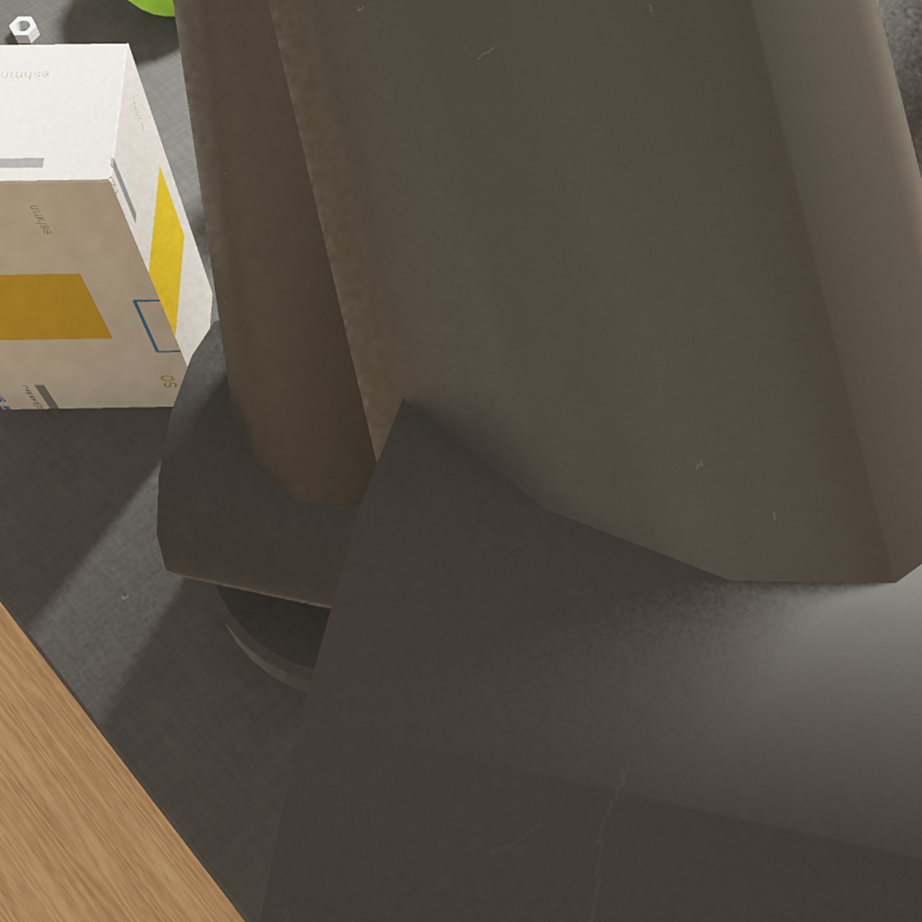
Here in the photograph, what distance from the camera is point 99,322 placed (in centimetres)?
50.5

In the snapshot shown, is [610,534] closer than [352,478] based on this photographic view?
Yes

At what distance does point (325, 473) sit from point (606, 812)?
289 millimetres

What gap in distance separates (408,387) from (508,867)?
0.188 feet

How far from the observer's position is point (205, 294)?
23.03 inches

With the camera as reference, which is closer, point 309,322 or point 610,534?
point 610,534

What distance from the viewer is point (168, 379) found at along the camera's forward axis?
21.73 inches

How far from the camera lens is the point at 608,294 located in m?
0.130

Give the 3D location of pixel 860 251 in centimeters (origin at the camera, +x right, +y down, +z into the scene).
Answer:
(4.5, -2.4, 13.5)

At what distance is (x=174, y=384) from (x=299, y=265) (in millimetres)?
247

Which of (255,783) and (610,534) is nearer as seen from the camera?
(610,534)

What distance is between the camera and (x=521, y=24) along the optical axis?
0.132 meters

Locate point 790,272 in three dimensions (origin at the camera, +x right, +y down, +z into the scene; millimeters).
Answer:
(36, -21, 131)

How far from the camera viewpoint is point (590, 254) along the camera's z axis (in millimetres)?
131

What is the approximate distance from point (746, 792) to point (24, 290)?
430mm

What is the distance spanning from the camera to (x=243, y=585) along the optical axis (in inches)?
17.50

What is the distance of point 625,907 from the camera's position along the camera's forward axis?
0.118 meters
